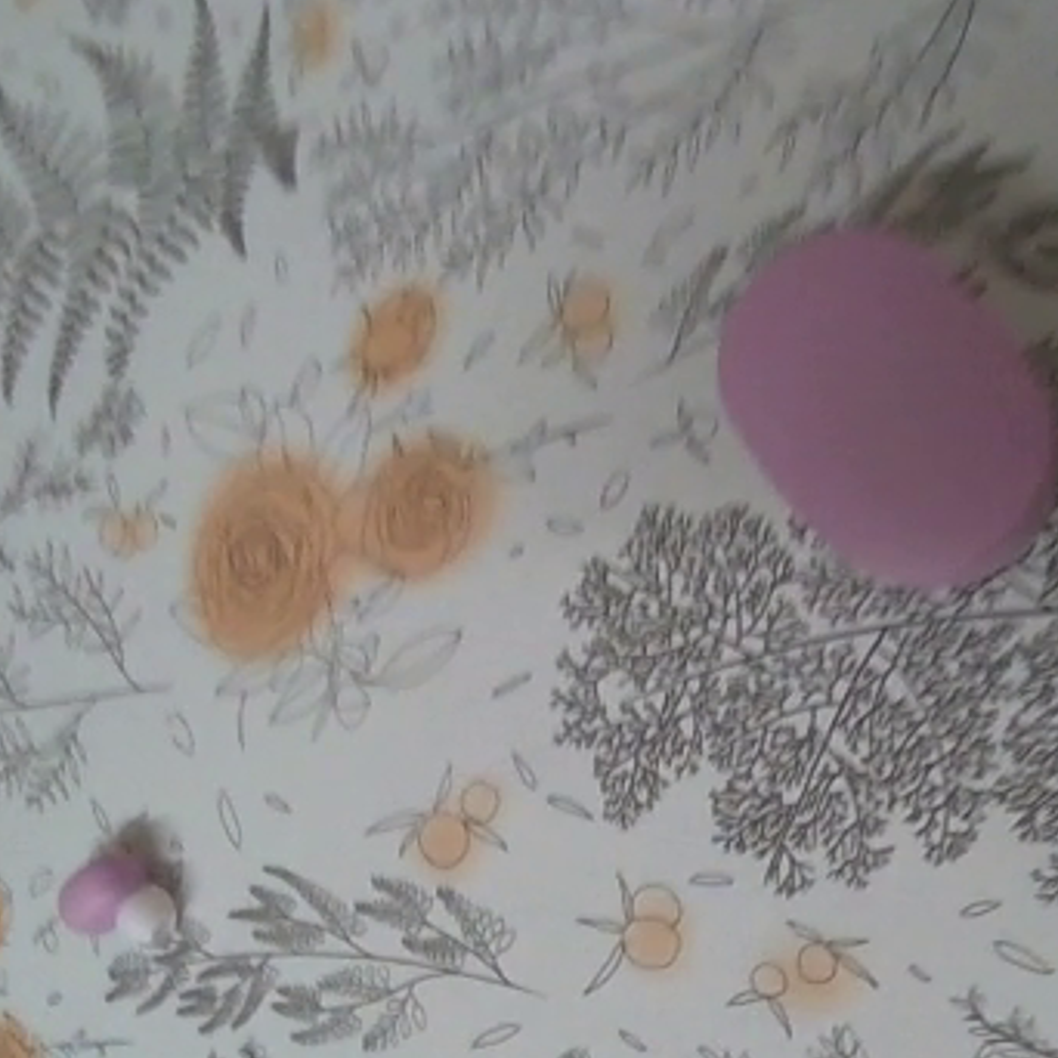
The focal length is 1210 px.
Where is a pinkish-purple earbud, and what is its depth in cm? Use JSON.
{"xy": [119, 892], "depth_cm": 26.0}
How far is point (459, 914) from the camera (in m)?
0.235
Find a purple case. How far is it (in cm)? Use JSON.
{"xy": [892, 406], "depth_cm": 18.1}
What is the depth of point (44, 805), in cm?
28.9
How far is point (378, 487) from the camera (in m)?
0.254
